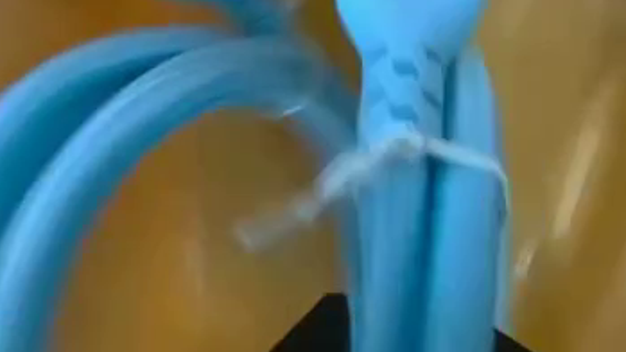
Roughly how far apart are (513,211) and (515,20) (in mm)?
57

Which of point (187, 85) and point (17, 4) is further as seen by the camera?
point (17, 4)

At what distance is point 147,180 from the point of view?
169 millimetres

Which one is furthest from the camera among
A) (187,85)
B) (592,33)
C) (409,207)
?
(592,33)

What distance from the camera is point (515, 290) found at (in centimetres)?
18.7

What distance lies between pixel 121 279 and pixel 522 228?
127mm

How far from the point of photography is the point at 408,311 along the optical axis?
69 mm

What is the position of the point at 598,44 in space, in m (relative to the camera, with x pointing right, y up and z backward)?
(0.076, 0.035, -0.152)

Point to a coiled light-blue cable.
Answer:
[128, 128]

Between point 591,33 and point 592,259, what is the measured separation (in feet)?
0.24

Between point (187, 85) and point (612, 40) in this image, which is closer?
point (187, 85)

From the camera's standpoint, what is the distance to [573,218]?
0.572 ft

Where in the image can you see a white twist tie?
(370, 173)

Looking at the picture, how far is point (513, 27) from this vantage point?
15.2 cm

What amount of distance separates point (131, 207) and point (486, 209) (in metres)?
0.13

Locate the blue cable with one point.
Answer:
(420,282)

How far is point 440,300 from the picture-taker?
0.07 meters

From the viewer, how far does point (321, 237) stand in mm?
179

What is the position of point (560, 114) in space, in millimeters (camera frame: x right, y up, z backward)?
(70, 17, -161)

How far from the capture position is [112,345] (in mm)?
193
